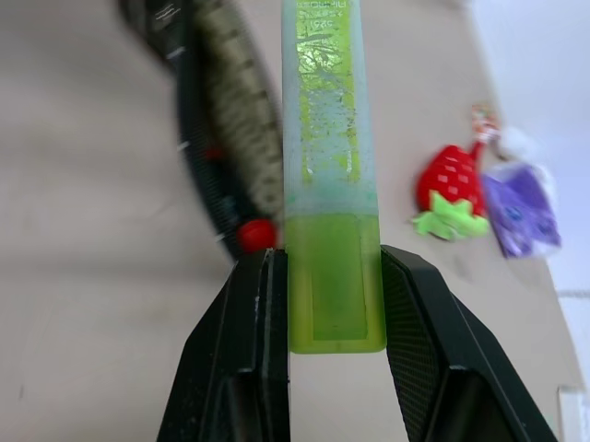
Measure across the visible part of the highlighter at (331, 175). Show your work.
Real span ≈ 2.4 cm
Opposite edges: (285, 178), (374, 173)
Span in the image = sqrt((374 - 285)^2 + (178 - 173)^2) = 89 px
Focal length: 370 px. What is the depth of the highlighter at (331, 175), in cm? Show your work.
Depth = focal length * real span / span in the image = 370 * 2.4 / 89 = 10.0 cm
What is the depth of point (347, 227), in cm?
9.1
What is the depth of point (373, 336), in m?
0.084
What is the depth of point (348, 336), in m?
0.084
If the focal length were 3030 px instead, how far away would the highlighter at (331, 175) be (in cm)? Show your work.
Depth = focal length * real span / span in the image = 3030 * 2.4 / 89 = 81.7 cm
